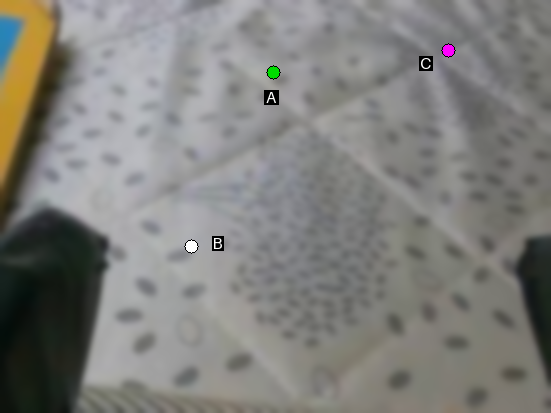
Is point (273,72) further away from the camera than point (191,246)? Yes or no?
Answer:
yes
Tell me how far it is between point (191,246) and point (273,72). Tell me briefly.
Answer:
As the crow flies, point (191,246) to point (273,72) is 4.5 inches.
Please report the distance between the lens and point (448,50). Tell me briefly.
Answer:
The camera is separated from point (448,50) by 13.8 inches.
